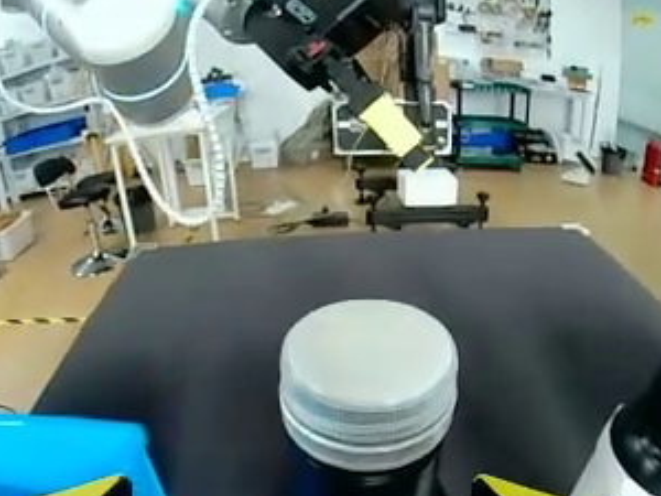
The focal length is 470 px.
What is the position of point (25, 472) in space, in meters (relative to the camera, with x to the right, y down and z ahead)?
(-0.215, 0.148, 0.246)

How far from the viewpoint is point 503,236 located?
2.086ft

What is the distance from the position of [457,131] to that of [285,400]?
404.8 centimetres

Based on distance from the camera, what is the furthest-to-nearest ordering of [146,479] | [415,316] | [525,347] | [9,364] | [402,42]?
[402,42], [9,364], [525,347], [146,479], [415,316]

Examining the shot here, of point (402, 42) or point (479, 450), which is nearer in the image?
point (479, 450)

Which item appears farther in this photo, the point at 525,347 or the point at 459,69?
the point at 459,69

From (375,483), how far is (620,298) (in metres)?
0.512

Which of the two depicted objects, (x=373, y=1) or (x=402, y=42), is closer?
(x=373, y=1)

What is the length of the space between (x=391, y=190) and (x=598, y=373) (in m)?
2.572

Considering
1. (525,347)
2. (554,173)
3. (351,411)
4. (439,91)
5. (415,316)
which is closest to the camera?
(351,411)

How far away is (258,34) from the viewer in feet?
1.173

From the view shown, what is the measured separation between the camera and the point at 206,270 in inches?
22.44

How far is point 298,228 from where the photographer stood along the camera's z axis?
2.735 meters

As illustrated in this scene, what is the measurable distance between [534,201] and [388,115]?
315.1cm

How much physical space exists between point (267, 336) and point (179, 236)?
7.886 feet

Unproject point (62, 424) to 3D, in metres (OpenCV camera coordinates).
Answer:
(-0.162, 0.101, 0.233)

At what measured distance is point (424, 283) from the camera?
52.1 cm

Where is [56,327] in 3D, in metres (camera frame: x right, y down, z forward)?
(-1.249, 0.320, 1.841)

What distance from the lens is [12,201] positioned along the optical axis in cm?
386.2

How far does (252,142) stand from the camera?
4.059m

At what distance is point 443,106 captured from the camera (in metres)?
3.503

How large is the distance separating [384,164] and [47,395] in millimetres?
3453

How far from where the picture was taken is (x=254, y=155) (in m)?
4.047
